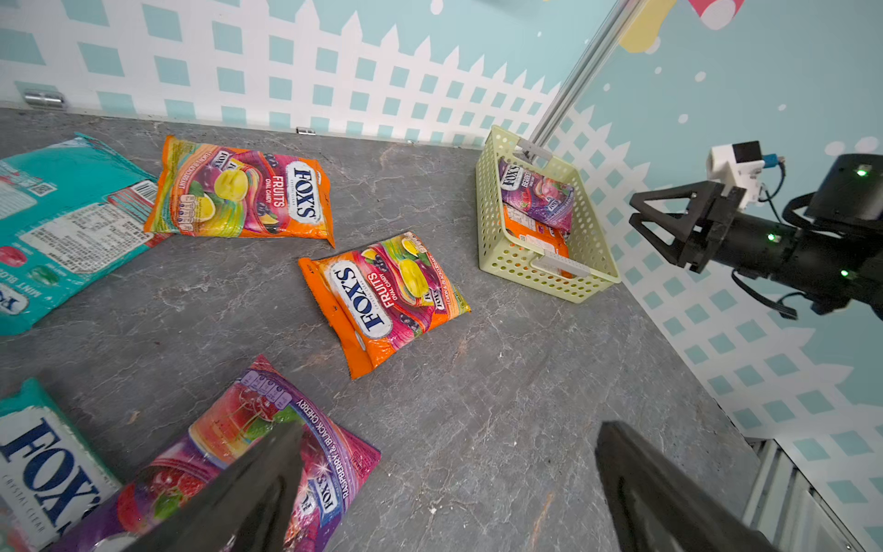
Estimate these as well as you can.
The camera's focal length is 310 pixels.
### To tow the teal mint bag located at (x=96, y=192) toward the nearer side edge of the picture, do you pull it right?
no

### Would a gripper starting at the left edge of the image have more or less risk of hitting the teal mint bag located at (x=96, y=192) than one at the right edge?
more

